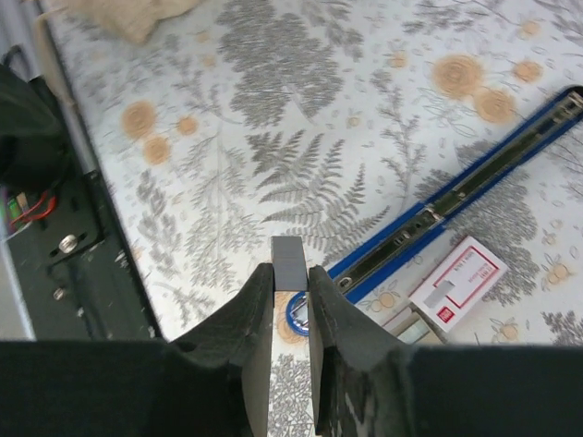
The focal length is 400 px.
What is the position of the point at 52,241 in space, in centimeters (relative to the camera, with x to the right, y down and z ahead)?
(-23.9, 2.3, 39.7)

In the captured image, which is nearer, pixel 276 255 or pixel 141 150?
pixel 276 255

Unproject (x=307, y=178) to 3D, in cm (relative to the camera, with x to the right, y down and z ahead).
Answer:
(1.4, -3.5, 35.5)

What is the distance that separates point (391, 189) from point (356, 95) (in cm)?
9.1

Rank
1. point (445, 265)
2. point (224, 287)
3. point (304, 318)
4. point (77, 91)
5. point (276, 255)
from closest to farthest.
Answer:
point (276, 255) < point (445, 265) < point (304, 318) < point (224, 287) < point (77, 91)

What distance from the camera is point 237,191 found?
36.8cm

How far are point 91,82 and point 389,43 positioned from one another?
30.6cm

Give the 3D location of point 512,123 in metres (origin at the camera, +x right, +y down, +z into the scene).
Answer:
(0.180, -0.078, 0.323)

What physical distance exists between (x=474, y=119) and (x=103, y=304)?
1.222 feet

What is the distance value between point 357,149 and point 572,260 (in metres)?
0.189

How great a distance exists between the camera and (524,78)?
0.326m

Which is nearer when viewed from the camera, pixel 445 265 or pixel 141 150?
pixel 445 265

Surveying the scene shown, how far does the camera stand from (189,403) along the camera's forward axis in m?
0.043

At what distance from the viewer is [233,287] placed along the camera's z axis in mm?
357

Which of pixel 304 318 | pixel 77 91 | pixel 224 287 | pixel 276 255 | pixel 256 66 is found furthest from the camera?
pixel 77 91

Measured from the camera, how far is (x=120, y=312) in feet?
1.230

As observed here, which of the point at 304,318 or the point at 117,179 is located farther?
the point at 117,179

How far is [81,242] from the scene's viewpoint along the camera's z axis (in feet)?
1.277

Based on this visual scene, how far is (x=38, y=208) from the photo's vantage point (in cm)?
40.5

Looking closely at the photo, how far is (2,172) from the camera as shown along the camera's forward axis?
0.347m

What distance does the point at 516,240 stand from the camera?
31.1 centimetres

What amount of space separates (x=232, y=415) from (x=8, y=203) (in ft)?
1.539

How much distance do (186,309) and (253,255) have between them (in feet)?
0.262
